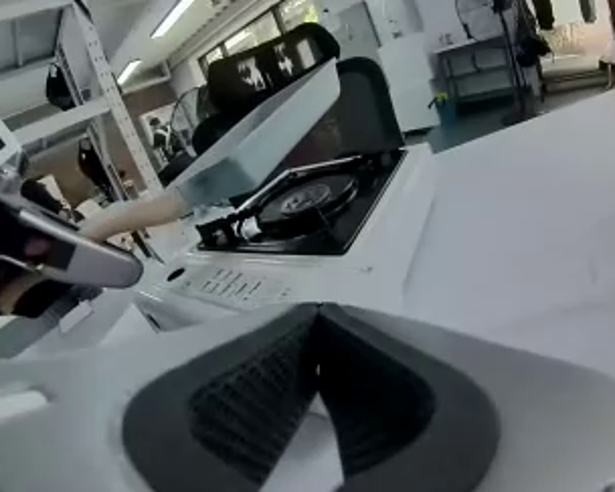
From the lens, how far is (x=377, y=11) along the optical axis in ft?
8.407

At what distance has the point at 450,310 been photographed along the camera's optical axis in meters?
0.255

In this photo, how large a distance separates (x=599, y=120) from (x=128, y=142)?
1272 millimetres

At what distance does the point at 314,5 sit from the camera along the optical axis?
9.957 feet

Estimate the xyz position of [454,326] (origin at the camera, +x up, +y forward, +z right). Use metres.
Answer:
(-0.070, 0.241, 0.116)

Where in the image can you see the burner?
(308, 201)

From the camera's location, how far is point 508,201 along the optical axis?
0.329 meters

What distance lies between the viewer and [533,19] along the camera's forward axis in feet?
6.253

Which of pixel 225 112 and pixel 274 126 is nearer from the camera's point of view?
pixel 274 126

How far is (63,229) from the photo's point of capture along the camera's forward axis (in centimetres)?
16.7

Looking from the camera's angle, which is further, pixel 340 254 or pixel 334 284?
pixel 340 254

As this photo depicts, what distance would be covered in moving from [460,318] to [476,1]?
3275 millimetres

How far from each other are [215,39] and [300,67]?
4.432m

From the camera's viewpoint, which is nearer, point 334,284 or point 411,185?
point 334,284

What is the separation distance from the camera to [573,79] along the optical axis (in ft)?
6.977

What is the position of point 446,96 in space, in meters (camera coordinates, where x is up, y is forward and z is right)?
(1.483, 2.711, 1.457)

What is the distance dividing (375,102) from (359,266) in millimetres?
641

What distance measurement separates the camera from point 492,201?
1.131 ft
